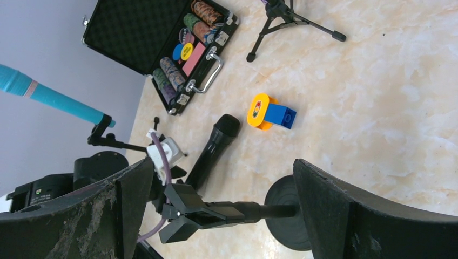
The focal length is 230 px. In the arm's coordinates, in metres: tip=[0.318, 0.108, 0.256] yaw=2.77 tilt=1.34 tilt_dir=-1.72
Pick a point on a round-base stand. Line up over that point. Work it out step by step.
Round-base stand: at (287, 227)
Spot straight below the gripper: (347, 195)
Offset right in the image ≈ -0.091 m
Offset up in the image ≈ -0.042 m
Image right, in the arm's axes = (cos(yaw), sin(yaw)) = (cos(2.77), sin(2.77)) = (-0.932, 0.363)
Image up, in the arm's axes = (-sin(yaw), cos(yaw)) = (-0.363, -0.932)
Move = offset right × image right + offset up × image up = -0.091 × (-0.932, 0.363) + (-0.042) × (-0.363, -0.932) = (0.100, 0.006) m
Target = tip + move = (0.318, 0.108) + (0.100, 0.006) = (0.418, 0.114) m
Length of the move = √(0.100² + 0.006²) = 0.100 m
Lined up to begin with (within 0.02 m)? 0.100 ≥ 0.02, so no
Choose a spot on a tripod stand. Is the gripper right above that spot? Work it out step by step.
Tripod stand: at (275, 12)
Spot straight below the gripper: (347, 195)
Offset right in the image ≈ -0.039 m
Offset up in the image ≈ 0.301 m
Image right, in the arm's axes = (cos(yaw), sin(yaw)) = (cos(2.77), sin(2.77)) = (-0.932, 0.363)
Image up, in the arm's axes = (-sin(yaw), cos(yaw)) = (-0.363, -0.932)
Move = offset right × image right + offset up × image up = -0.039 × (-0.932, 0.363) + 0.301 × (-0.363, -0.932) = (-0.073, -0.295) m
Target = tip + move = (0.318, 0.108) + (-0.073, -0.295) = (0.245, -0.187) m
Length of the move = √((-0.073)² + (-0.295)²) = 0.304 m
Lined up (within 0.02 m)? 0.304 ≥ 0.02, so no
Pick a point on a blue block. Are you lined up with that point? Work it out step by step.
Blue block: at (280, 115)
Spot straight below the gripper: (347, 195)
Offset right in the image ≈ -0.069 m
Offset up in the image ≈ 0.128 m
Image right, in the arm's axes = (cos(yaw), sin(yaw)) = (cos(2.77), sin(2.77)) = (-0.932, 0.363)
Image up, in the arm's axes = (-sin(yaw), cos(yaw)) = (-0.363, -0.932)
Move = offset right × image right + offset up × image up = -0.069 × (-0.932, 0.363) + 0.128 × (-0.363, -0.932) = (0.018, -0.144) m
Target = tip + move = (0.318, 0.108) + (0.018, -0.144) = (0.336, -0.036) m
Length of the move = √(0.018² + (-0.144)²) = 0.145 m
Lined up (within 0.02 m)? 0.145 ≥ 0.02, so no
